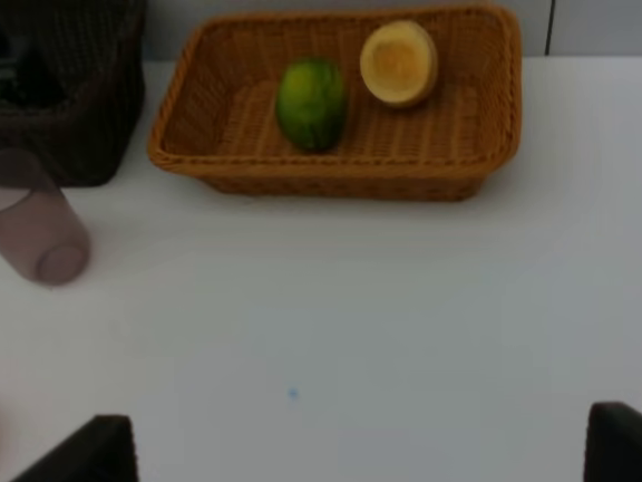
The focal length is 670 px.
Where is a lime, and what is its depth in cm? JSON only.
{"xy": [311, 100], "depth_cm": 54.1}
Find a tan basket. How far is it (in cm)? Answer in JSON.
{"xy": [227, 52], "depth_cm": 62.7}
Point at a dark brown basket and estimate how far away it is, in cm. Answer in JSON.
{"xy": [88, 39], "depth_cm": 65.6}
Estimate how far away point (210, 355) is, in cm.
49.3
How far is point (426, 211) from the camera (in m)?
0.549
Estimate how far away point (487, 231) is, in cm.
52.8
